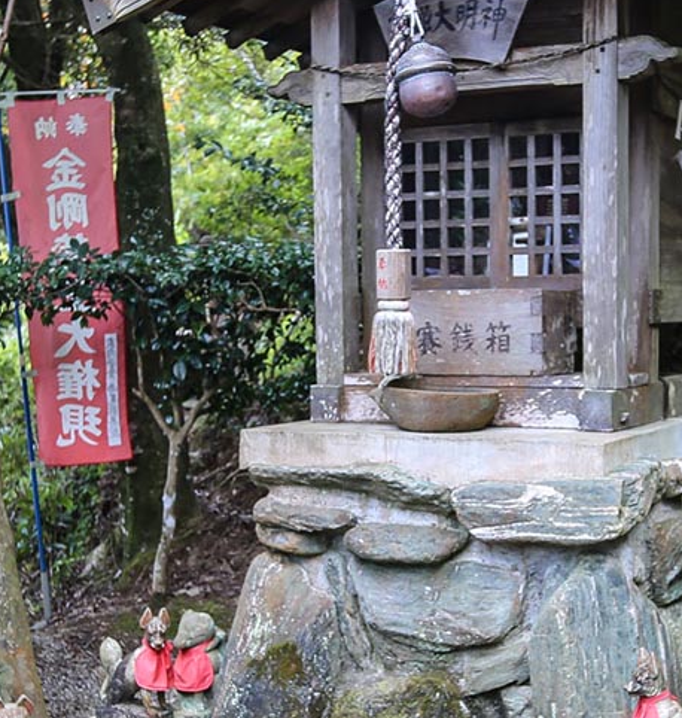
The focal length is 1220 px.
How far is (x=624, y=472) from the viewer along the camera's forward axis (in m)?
5.01

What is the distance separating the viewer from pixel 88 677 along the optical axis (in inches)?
311

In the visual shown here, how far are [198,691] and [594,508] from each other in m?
2.06

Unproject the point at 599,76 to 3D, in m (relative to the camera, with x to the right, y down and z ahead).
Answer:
(1.13, -1.23, 5.27)

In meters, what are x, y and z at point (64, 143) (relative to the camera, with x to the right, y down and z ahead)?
(-1.77, -1.39, 8.07)

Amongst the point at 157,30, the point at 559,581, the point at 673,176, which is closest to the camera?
the point at 559,581

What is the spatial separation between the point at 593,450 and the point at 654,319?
44.0 inches

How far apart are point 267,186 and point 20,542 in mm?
3648

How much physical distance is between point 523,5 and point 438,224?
1.13 meters

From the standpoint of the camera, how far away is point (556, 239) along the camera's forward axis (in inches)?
227

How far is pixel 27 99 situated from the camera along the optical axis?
8429 mm

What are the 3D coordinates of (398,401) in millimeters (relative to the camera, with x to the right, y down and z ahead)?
(254, 186, 5291)

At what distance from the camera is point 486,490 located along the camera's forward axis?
5.13m

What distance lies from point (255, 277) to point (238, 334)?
16.3 inches

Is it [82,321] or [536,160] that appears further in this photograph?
[82,321]

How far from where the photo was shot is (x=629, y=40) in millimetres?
5201

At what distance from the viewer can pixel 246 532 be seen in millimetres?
9401

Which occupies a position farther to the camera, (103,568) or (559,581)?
(103,568)

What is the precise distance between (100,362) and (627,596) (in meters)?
4.42

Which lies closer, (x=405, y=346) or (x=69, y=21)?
(x=405, y=346)

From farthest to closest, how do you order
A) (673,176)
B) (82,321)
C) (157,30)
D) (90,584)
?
(157,30), (90,584), (82,321), (673,176)

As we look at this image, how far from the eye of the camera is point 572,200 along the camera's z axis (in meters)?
6.19

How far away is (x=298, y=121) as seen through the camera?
1054 cm
